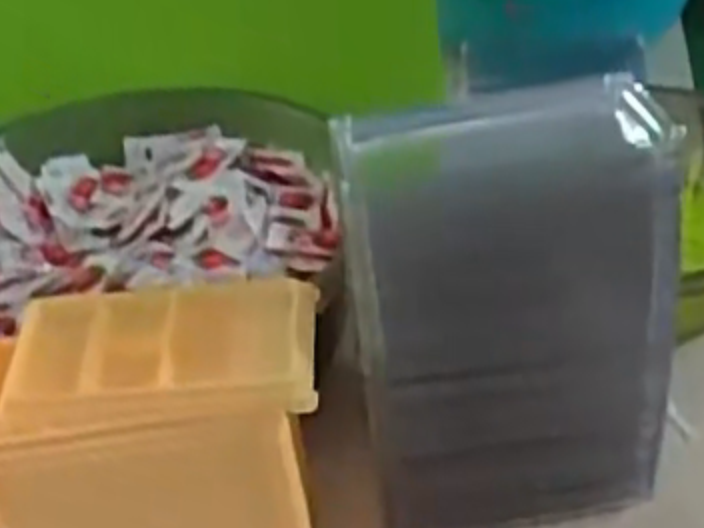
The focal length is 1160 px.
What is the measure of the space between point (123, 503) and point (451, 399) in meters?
0.15

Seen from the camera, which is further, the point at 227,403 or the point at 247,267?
the point at 247,267

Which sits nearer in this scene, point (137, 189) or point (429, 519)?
point (429, 519)

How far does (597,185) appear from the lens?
507 mm

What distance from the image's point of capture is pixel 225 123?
0.82 metres

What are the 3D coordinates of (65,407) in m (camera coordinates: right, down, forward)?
(-0.123, 0.061, 0.496)

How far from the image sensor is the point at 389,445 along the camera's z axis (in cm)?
54.3

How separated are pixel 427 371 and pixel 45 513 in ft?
0.59

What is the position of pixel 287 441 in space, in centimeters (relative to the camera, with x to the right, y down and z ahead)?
(-2.8, 7.7, 50.5)

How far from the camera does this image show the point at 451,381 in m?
0.53

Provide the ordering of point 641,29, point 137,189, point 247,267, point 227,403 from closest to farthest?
point 227,403
point 247,267
point 137,189
point 641,29

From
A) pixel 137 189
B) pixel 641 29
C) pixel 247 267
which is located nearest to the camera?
pixel 247 267

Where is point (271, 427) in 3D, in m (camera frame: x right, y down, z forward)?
(-0.035, 0.071, 0.501)

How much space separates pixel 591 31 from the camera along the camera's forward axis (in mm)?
976

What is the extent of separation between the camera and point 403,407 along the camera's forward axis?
0.53 m

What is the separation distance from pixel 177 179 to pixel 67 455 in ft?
1.07

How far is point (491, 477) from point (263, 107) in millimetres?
341

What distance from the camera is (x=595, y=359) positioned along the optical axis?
52.9 cm

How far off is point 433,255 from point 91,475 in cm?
17.6

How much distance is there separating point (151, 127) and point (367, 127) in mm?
334

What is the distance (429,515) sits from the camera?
1.866 feet

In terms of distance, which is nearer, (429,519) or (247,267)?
(429,519)

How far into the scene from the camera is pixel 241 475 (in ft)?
1.70
